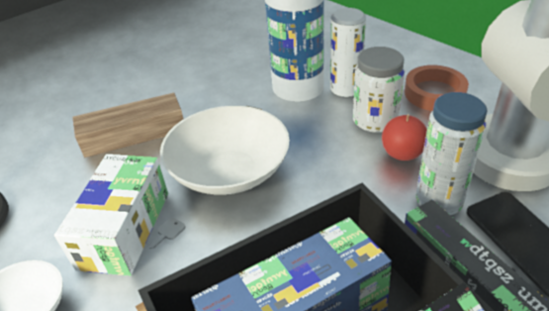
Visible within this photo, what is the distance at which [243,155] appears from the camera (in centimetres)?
71.0

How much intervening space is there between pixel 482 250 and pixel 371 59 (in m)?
0.302

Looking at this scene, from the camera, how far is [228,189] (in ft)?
1.988

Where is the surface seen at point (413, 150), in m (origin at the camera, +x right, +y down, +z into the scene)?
(0.188, -0.007, 0.647)

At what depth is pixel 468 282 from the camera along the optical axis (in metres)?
0.499

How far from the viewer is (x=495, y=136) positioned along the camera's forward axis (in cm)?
62.6

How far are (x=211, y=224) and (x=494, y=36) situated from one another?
1.366 feet

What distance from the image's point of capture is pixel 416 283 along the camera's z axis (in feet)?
1.670

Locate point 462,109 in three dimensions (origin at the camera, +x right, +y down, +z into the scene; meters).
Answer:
(0.203, -0.050, 0.515)

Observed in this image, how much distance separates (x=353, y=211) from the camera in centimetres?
56.2

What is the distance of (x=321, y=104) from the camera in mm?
797

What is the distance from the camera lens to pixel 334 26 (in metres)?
0.733
